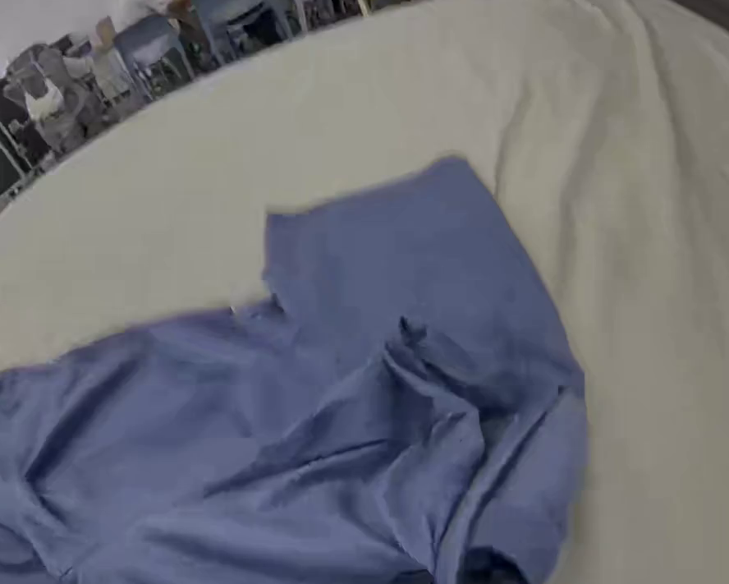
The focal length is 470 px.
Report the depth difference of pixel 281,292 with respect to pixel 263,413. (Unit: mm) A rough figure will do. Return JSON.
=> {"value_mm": 108}
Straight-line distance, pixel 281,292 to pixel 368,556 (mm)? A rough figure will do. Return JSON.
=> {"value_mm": 216}
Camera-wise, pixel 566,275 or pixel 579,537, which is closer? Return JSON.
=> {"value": "pixel 579,537"}
